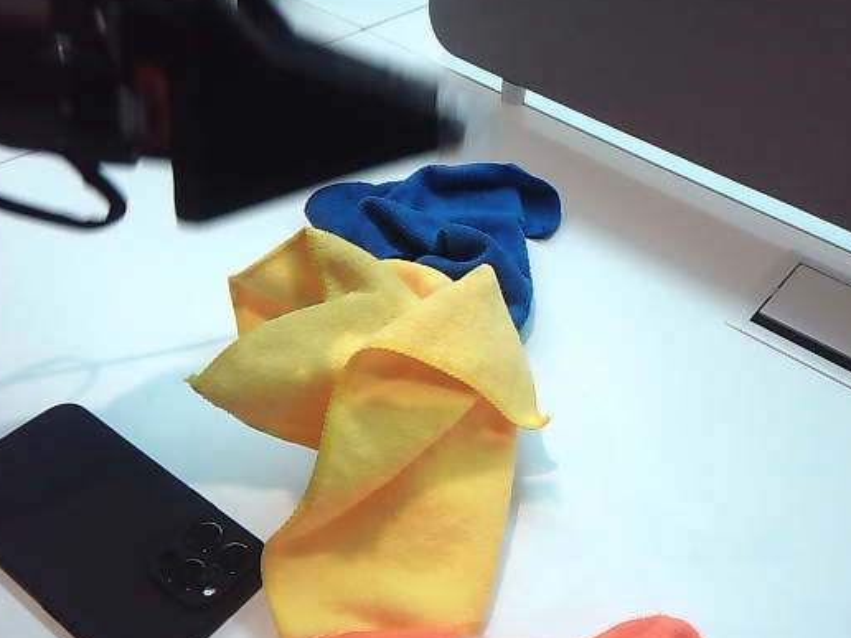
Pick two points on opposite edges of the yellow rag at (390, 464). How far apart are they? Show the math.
Physical span ≈ 21.9 cm
Endpoints: (309, 227), (446, 624)
Apparent span = sqrt((446 - 309)^2 + (624 - 227)^2) = 420 px
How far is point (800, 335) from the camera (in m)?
0.527
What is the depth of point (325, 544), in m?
0.347
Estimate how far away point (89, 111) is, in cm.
21.2
